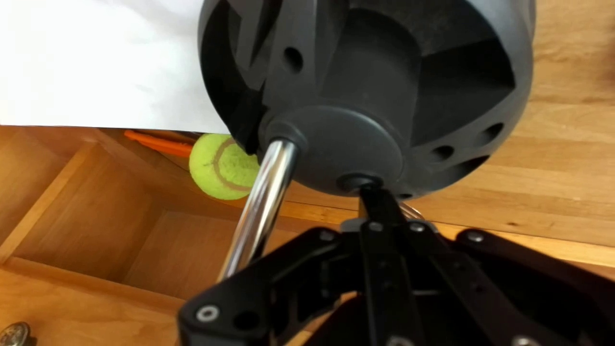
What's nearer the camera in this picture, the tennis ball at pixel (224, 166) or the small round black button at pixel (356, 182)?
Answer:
the small round black button
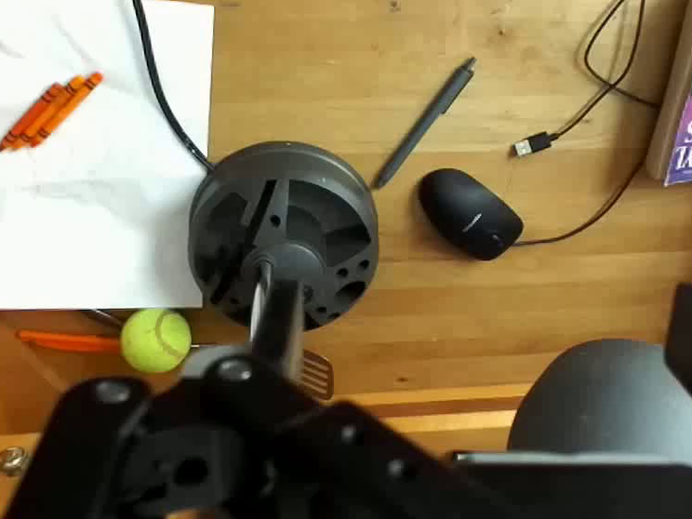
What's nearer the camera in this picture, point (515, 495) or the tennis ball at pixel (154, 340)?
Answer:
point (515, 495)
